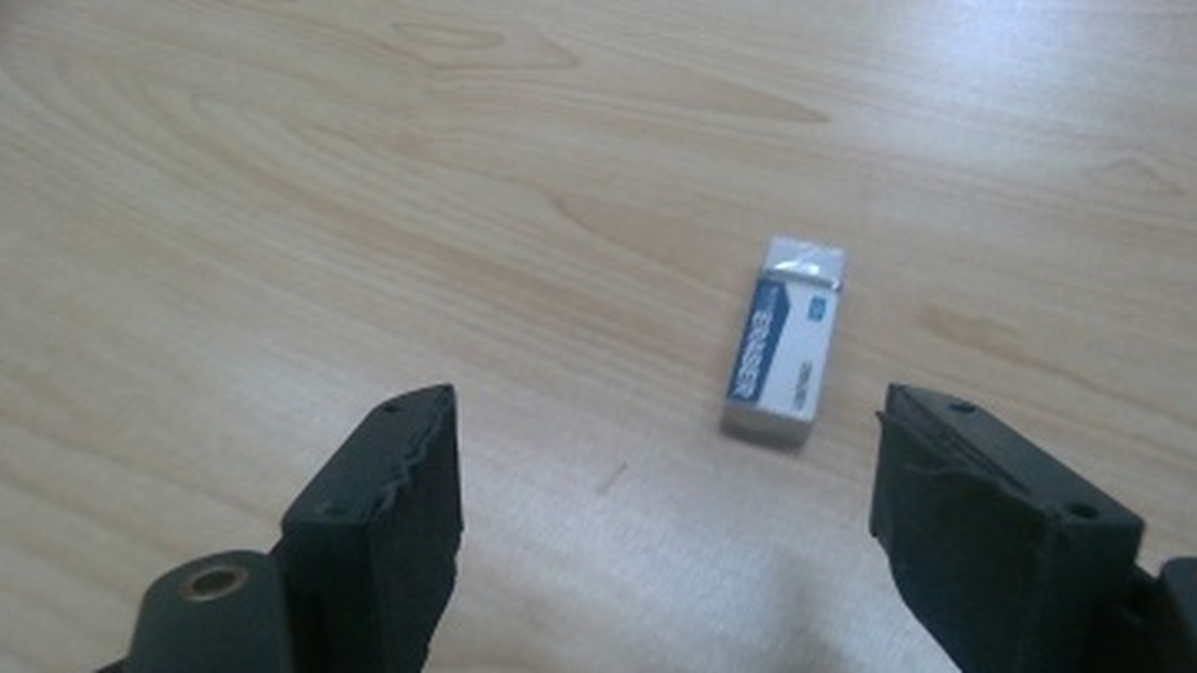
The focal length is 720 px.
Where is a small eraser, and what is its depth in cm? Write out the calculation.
Position in the image: (780, 363)
Edges: (742, 329), (826, 350)
Apparent span = sqrt((826 - 742)^2 + (350 - 329)^2) = 87 px
Actual span ≈ 1.7 cm
Depth = focal length * actual span / apparent span = 720 * 1.7 / 87 = 14.1 cm
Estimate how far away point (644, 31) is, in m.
0.210
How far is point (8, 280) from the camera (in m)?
0.181
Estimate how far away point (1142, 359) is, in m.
0.150
